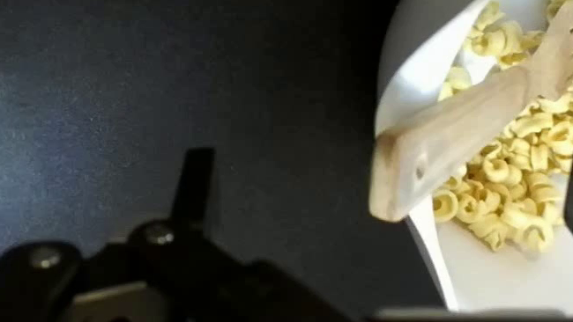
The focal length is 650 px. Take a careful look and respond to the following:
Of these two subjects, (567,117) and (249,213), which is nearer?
(249,213)

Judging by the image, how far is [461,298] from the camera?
1.152ft

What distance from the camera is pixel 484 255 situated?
381 mm

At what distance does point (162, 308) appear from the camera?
114 millimetres

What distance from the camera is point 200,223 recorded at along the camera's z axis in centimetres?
12.8

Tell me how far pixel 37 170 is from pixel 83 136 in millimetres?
27

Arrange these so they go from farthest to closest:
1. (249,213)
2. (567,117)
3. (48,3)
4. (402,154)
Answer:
(567,117), (249,213), (48,3), (402,154)

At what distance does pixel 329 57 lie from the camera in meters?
0.36

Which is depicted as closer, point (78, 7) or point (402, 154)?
point (402, 154)

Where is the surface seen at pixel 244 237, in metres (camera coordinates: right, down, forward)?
(-0.025, 0.044, 0.381)

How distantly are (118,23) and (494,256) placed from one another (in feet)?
0.82

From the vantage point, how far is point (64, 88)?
0.31 meters

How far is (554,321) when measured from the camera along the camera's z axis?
0.327ft

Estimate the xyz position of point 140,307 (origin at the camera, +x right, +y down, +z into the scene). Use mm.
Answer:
(-26, 26, 116)

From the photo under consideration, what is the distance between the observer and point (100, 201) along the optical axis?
0.34 metres

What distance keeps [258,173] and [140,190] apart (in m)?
0.07

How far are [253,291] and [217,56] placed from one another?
0.26m

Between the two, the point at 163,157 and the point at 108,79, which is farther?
the point at 163,157

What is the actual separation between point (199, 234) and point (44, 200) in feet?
0.77

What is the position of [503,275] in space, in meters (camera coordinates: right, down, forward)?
(0.124, 0.065, 0.378)

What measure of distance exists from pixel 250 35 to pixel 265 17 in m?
0.01

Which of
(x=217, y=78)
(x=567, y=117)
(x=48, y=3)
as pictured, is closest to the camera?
(x=48, y=3)

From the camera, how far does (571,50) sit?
386mm
